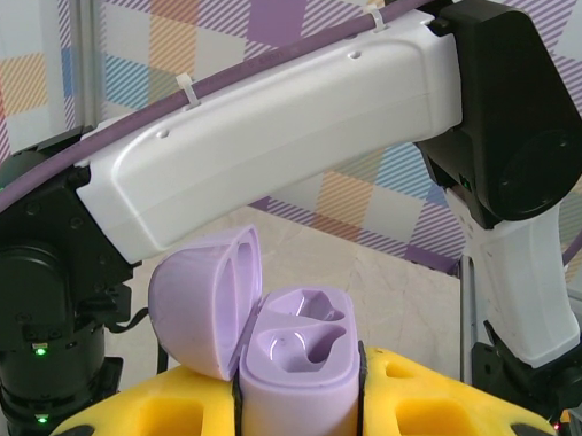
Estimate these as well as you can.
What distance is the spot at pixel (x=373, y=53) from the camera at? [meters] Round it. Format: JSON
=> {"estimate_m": 0.20}
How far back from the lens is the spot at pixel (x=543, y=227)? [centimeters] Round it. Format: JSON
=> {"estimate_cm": 29}
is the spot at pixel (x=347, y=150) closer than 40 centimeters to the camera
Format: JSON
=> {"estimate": true}
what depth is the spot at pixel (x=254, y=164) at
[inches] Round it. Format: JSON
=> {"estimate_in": 8}
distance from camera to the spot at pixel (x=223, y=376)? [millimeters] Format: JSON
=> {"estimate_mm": 72}
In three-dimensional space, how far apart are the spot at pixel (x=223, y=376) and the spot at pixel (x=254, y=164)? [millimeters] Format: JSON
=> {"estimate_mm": 147}
